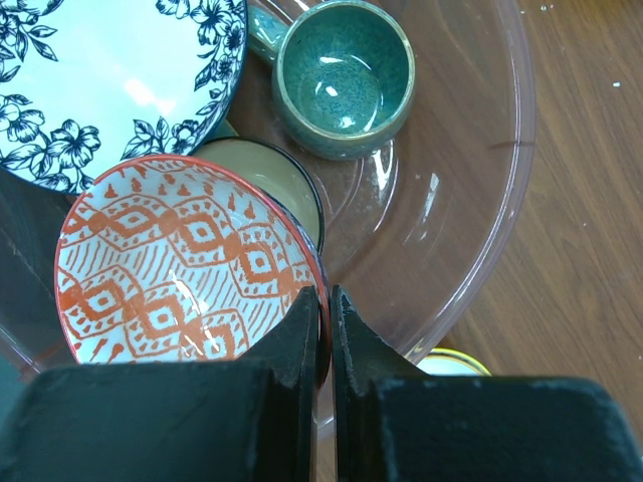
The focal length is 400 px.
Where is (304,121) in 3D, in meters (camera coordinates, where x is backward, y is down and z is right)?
(-0.262, -0.084, -0.016)

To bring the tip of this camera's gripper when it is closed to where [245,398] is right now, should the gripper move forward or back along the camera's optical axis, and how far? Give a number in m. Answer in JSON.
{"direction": "back", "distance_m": 0.115}

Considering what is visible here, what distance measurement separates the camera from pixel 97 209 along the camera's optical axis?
14.8 centimetres

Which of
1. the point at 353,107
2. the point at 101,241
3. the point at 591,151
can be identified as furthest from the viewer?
the point at 591,151

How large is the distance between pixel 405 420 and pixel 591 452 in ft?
0.05

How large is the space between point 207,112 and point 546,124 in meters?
0.29

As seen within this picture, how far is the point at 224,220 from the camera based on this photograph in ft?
0.54

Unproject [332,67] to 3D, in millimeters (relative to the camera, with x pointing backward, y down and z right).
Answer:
(-330, -150, 2)

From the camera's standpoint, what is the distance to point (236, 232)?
0.555ft

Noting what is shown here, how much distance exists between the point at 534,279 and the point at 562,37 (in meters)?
0.22

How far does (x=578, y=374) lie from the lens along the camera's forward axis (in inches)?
15.38

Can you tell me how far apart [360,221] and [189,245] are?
0.21 m

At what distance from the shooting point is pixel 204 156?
0.27 m

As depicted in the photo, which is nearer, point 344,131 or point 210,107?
point 210,107

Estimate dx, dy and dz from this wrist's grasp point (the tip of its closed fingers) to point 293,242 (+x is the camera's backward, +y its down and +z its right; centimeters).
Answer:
(-0.9, -2.0, -1.3)

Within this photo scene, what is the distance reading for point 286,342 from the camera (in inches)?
3.56

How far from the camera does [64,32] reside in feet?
0.90

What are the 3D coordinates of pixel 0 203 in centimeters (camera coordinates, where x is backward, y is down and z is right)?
(-32.1, -3.6, -27.1)

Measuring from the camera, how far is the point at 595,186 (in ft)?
1.19

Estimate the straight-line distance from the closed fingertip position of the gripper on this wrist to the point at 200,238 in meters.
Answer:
0.06

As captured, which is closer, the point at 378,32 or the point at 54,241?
the point at 378,32

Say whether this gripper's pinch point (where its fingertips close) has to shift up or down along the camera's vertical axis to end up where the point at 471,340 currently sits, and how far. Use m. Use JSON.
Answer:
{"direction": "down", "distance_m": 0.073}

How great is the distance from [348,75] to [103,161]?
20.1 centimetres

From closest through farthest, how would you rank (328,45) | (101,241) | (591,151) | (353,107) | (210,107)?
(101,241)
(210,107)
(328,45)
(353,107)
(591,151)

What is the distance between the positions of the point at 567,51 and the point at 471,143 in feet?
0.37

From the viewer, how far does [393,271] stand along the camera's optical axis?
371mm

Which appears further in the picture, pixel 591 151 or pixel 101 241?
pixel 591 151
